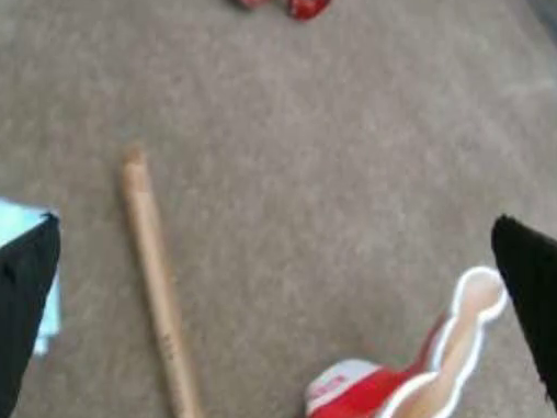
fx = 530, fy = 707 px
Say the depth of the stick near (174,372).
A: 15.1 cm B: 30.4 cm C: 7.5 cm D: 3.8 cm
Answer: B
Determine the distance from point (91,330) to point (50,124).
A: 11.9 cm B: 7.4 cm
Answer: A
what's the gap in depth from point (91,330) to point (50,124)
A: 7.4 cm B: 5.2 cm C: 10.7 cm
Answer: B
